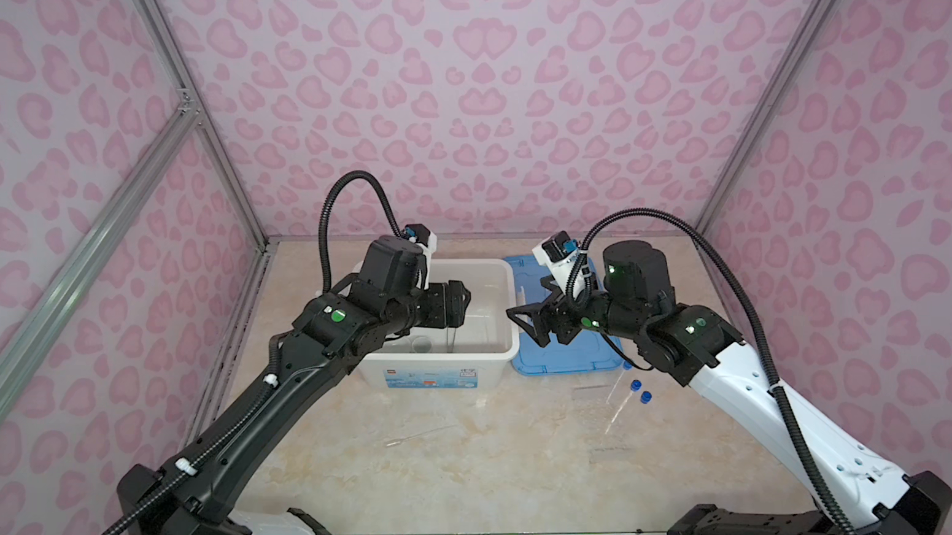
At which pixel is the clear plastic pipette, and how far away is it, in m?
(392, 443), 0.880 m
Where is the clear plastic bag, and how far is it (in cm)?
(601, 449), 84.3 cm
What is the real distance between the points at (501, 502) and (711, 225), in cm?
88.8
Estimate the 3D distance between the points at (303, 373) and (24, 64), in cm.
58.5
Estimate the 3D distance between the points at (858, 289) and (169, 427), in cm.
129.1
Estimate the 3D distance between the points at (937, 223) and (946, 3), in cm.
30.5
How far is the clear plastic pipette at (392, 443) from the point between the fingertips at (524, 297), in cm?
40.0
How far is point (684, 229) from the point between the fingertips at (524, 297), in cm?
25.3
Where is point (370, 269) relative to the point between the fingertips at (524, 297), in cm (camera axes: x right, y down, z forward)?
-20.8, -4.1, -18.4
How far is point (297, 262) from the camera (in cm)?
119.0
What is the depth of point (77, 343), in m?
0.687
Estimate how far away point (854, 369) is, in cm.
80.0
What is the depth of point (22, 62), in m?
0.610
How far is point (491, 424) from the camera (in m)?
0.906
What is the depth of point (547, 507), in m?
0.813
